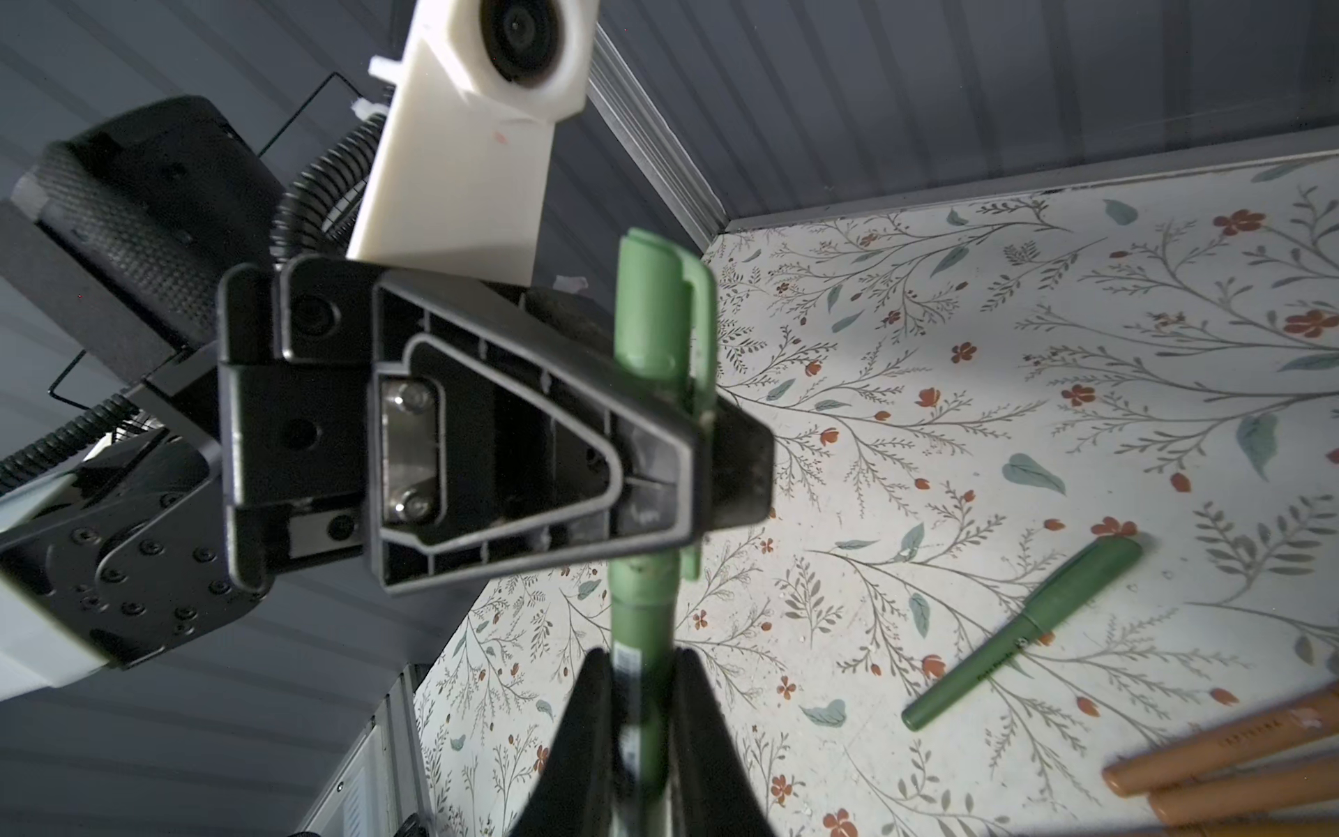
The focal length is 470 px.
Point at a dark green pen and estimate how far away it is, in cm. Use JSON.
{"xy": [1109, 556], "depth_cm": 22.7}
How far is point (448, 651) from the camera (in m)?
0.572
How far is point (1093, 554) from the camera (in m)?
0.230
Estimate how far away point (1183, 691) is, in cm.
19.7
